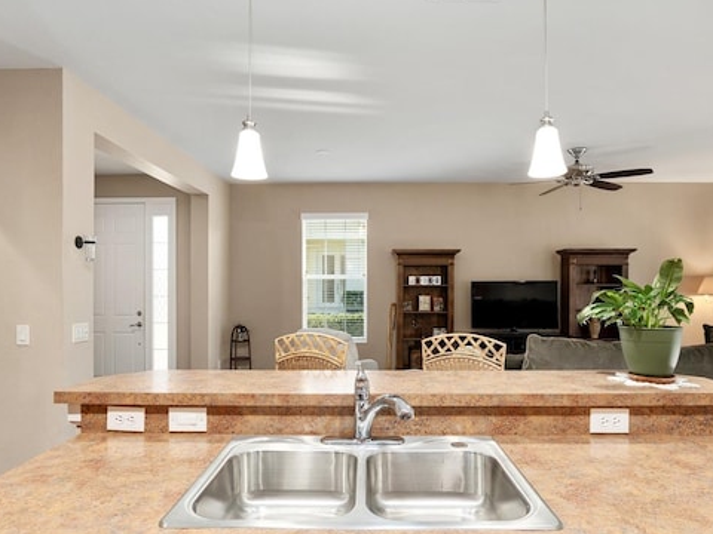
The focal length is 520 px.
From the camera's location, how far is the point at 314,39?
288 cm

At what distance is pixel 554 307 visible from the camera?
6565 millimetres

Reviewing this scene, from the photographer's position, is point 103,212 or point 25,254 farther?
point 103,212

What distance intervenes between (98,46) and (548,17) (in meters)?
2.42

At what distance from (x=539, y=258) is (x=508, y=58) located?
415 cm

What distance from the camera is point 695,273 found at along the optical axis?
22.1 ft

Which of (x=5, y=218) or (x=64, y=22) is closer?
(x=64, y=22)

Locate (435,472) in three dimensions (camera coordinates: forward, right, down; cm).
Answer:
(149, 23, 59)

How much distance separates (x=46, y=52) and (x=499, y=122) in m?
3.21

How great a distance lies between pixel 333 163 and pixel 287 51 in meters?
2.76

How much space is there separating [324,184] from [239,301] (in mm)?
1901

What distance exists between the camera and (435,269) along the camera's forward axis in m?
6.76

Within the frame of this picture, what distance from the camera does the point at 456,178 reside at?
21.6 ft

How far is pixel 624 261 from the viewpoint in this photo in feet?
21.1

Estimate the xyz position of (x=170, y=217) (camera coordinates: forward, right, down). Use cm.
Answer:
(628, -222, -59)

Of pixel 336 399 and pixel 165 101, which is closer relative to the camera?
pixel 336 399

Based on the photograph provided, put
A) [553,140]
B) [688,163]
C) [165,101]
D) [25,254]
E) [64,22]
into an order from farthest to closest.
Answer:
[688,163] → [165,101] → [25,254] → [64,22] → [553,140]

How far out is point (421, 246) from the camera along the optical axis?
685 cm

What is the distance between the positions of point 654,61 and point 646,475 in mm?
2819

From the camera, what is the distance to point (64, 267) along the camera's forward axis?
321 centimetres

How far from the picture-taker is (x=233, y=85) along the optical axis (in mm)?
3524

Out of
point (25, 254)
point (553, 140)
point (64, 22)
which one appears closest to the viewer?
point (553, 140)

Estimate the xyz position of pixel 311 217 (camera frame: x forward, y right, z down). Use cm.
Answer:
(692, -59, -65)
